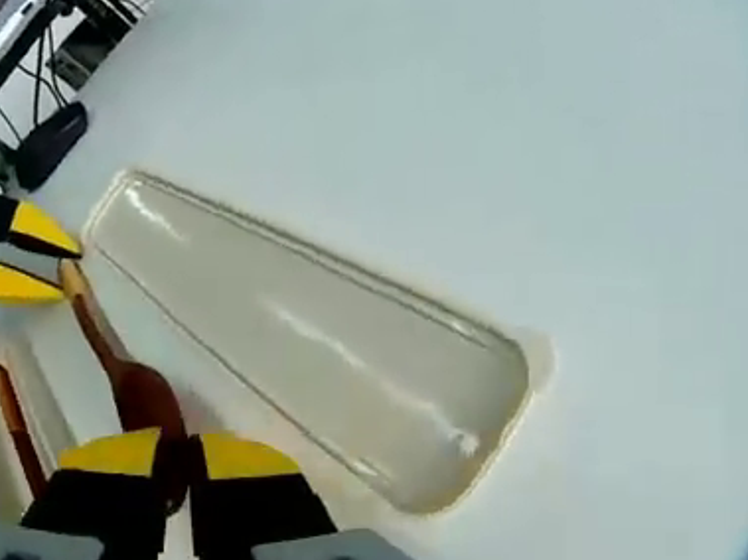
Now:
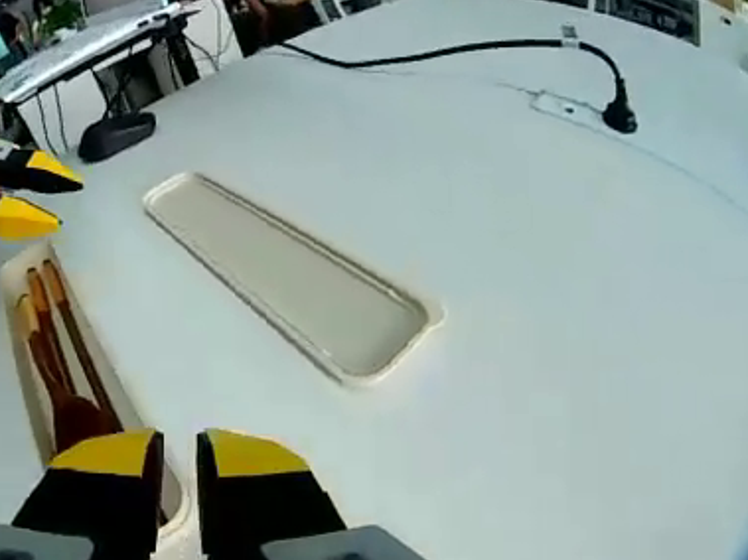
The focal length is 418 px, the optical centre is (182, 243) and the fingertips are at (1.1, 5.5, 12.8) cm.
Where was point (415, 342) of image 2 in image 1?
[514, 425]
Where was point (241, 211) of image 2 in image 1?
[203, 217]
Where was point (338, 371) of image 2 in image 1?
[408, 503]
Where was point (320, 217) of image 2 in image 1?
[313, 205]
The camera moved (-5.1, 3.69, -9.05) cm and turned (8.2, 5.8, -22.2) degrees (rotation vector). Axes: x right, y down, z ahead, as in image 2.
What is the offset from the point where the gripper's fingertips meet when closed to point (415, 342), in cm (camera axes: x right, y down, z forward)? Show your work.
Same point in image 1: (514, 425)
Lens distortion: too large to triangulate
Estimated depth ~ 15.6 cm
Right of the camera ~ 10.0 cm
Down from the camera ~ 4.3 cm
From the fingertips = (right, down, depth) - fingertips = (10.0, 4.3, 15.6) - (1.1, 5.5, 12.8) = (8.9, -1.2, 2.8) cm
Between the fingers? no
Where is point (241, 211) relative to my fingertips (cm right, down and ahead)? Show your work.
Same point in image 1: (203, 217)
Lens distortion: small
Without the rotation = (203, 217) rotated by (-8.2, -5.8, 22.2) degrees = (158, 277)
Parallax in x = 158 - 241 = -83 px
Pixels from centre = 158 - 182 = -24 px
Depth = (focal length * move right - pixels from centre * move ahead) / parallax = (418 * (-5.1) - (-24) * (-9.05)) / (-83) = (-2131.8 - 217.2) / (-83) = -2349 / (-83) = 28.3 cm
Right of the camera = (x - centre x) * depth / focal length = (241 - 182) * 28.3 / 418 = 4.0 cm
Down from the camera = (y - centre y) * depth / focal length = (211 - 243) * 28.3 / 418 = -2.2 cm
From the fingertips = (right, down, depth) - fingertips = (4.0, -2.2, 28.3) - (1.1, 5.5, 12.8) = (2.9, -7.7, 15.5) cm
Between the fingers? no
